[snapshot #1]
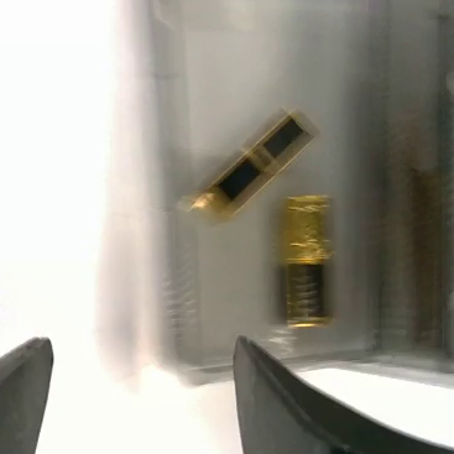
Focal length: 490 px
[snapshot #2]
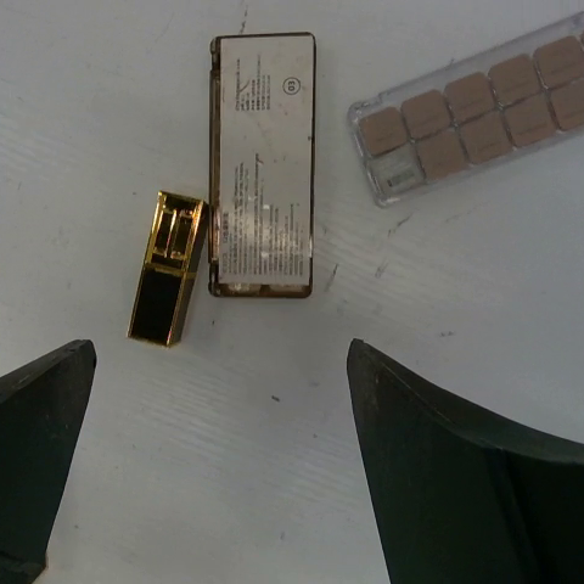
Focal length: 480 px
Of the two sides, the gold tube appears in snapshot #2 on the left.
